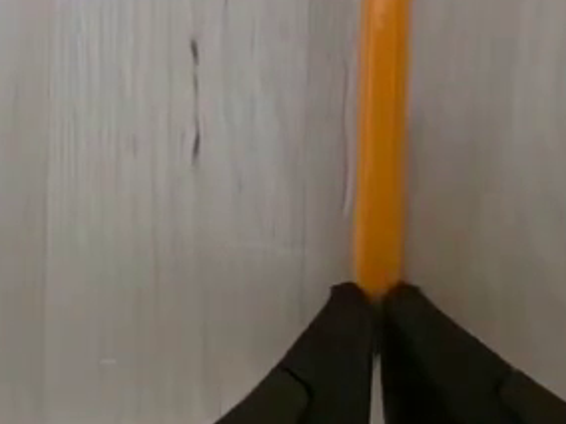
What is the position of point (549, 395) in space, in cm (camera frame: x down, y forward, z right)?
(2.0, 6.7, 2.8)

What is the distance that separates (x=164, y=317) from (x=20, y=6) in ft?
0.162

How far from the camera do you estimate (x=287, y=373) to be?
0.242 ft

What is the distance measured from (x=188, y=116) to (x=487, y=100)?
1.64 inches

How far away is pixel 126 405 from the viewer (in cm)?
9.7

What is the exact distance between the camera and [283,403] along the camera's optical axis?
0.219 feet

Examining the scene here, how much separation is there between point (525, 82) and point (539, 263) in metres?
0.025

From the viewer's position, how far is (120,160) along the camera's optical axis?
9.4cm

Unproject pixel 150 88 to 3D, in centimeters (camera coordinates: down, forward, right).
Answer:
(-1.8, 9.3, -1.9)

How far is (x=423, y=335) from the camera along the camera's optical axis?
0.082m

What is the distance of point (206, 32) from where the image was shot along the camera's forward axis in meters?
0.091

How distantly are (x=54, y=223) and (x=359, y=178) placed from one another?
45 mm

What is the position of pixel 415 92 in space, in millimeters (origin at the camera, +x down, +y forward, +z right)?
(-16, 87, 18)

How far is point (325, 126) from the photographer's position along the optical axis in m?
0.085

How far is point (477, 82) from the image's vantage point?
8.7cm

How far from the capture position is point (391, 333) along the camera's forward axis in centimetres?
8.7

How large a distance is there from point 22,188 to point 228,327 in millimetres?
37

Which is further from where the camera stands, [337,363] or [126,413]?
[126,413]

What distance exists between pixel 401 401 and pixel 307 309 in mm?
17
